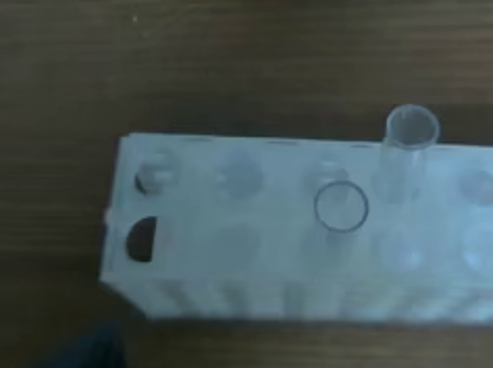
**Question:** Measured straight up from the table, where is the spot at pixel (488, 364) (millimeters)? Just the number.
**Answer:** 0

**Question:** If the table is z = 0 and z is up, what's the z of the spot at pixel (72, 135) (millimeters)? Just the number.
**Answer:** 0

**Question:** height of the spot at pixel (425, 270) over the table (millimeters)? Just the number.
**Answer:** 82

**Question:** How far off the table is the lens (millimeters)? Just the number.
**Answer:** 323

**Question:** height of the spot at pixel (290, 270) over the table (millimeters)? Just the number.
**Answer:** 82

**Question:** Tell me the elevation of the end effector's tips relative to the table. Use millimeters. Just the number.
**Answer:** 220

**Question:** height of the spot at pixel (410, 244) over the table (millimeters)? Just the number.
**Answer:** 85

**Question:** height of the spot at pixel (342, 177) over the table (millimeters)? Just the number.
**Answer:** 92

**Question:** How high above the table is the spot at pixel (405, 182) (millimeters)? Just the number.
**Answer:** 93

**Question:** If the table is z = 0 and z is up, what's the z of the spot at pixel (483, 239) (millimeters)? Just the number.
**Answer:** 87

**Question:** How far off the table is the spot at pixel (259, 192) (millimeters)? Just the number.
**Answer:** 92

